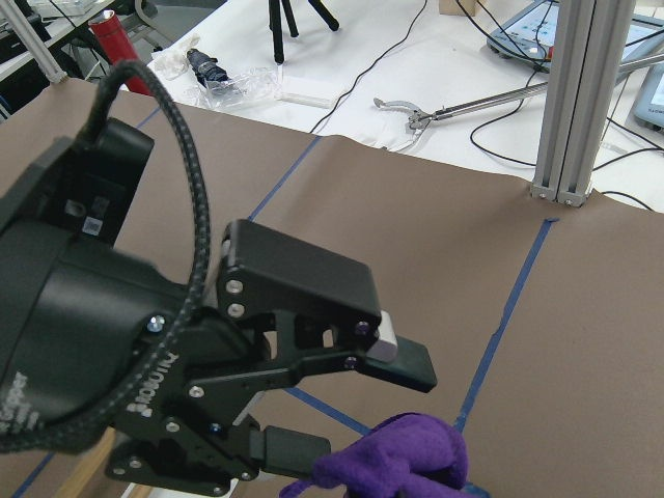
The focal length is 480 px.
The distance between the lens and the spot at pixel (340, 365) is 20.7 centimeters.
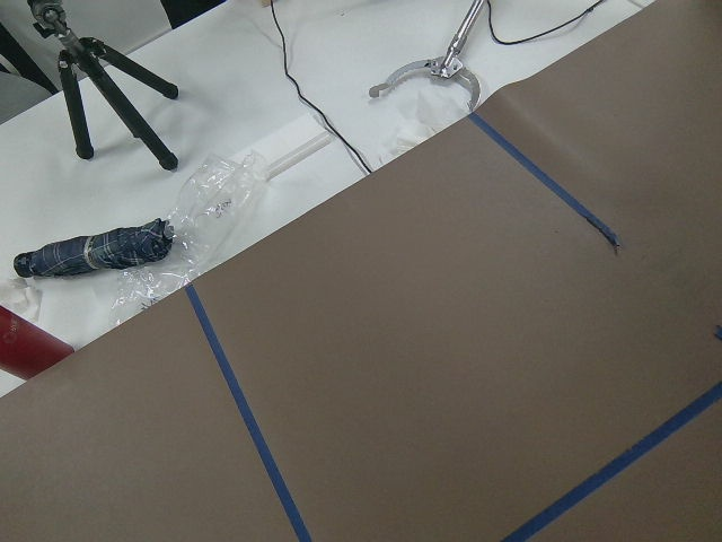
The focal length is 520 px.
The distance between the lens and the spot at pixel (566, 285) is 51.4 centimeters.
